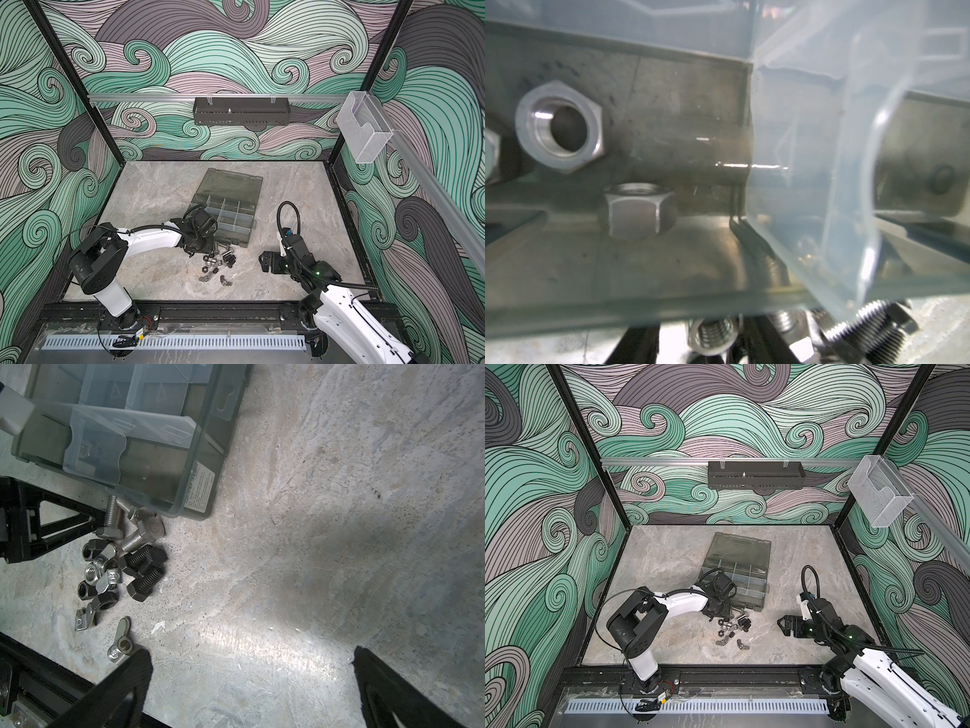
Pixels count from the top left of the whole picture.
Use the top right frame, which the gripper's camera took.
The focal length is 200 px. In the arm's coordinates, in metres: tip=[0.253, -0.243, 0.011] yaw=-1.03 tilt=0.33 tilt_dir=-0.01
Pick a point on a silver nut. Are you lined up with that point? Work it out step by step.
Silver nut: pixel (712, 335)
Where the gripper would land: (698, 297)
Gap right in the image ≈ 0.005 m
Gap up in the image ≈ -0.015 m
Image right, in the arm's axes = (cos(yaw), sin(yaw)) = (cos(-1.03), sin(-1.03)) = (0.515, -0.857)
Image up, in the arm's axes = (-sin(yaw), cos(yaw)) = (0.857, 0.515)
Move = gap right × image right + gap up × image up = 0.005 × (0.515, -0.857) + (-0.015) × (0.857, 0.515) = (-0.010, -0.012) m
New position = tip + move = (0.253, -0.243) + (-0.010, -0.012) = (0.243, -0.255) m
Distance to move = √((-0.010)² + (-0.012)²) = 0.016 m
Lined up (within 0.02 m)? 0.016 < 0.02, so yes
